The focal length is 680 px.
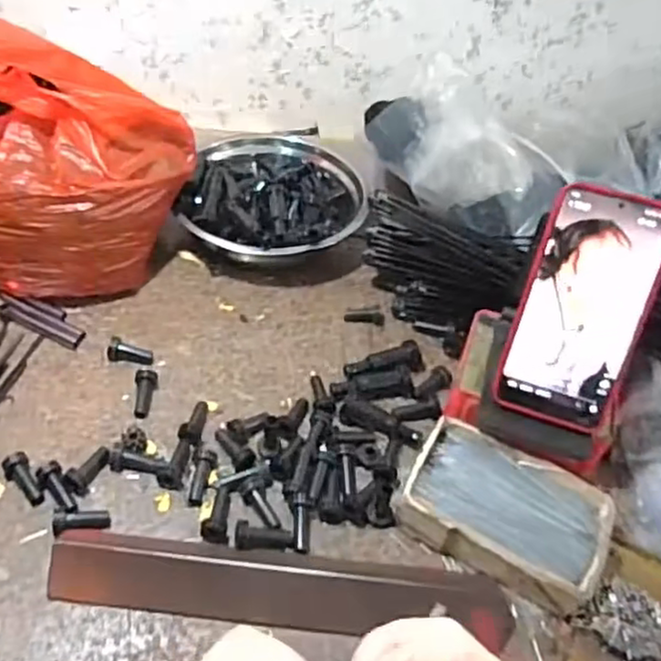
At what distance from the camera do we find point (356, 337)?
0.630m

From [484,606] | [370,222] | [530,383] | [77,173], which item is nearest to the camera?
[484,606]

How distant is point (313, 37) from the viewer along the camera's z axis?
2.345 feet

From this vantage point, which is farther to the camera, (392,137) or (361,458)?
(392,137)

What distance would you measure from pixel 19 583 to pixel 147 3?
0.558 m

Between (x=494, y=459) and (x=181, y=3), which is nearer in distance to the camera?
(x=494, y=459)

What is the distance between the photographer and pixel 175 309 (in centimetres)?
62.6

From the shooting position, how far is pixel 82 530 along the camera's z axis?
1.515 feet

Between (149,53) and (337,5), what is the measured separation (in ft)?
0.682

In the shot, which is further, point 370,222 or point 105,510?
point 370,222

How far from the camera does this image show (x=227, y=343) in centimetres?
60.7

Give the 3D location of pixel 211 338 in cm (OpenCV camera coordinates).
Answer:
(-10.7, 0.7, 60.8)

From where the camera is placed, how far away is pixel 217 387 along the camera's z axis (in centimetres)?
57.1

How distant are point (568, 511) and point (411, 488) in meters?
0.111

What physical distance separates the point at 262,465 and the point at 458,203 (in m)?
0.343

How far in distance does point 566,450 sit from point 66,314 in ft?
1.404

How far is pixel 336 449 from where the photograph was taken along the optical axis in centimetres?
53.1

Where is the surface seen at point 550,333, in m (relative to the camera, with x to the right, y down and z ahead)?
(0.152, 0.001, 0.498)

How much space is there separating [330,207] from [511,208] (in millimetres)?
182

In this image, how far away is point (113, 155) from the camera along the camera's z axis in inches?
23.23

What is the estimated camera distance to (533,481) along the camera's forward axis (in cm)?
51.3

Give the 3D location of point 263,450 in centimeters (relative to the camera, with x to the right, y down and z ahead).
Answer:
(-5.2, 9.2, 52.7)

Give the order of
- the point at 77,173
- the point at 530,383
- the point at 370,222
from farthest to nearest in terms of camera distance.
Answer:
the point at 370,222 → the point at 77,173 → the point at 530,383
